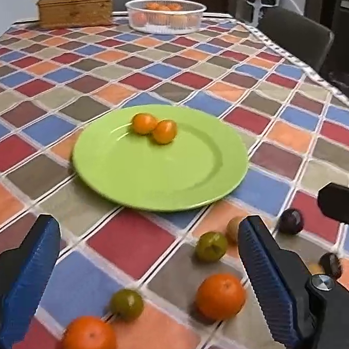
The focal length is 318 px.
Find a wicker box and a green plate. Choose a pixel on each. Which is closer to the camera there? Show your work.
Wicker box: at (75, 10), depth ≈ 96.2 cm
Green plate: at (183, 180), depth ≈ 36.8 cm
Comparison: 36.8 < 96.2
Closer to the camera: green plate
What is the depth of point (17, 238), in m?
0.291
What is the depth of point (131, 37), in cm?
88.4
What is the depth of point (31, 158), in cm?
40.3
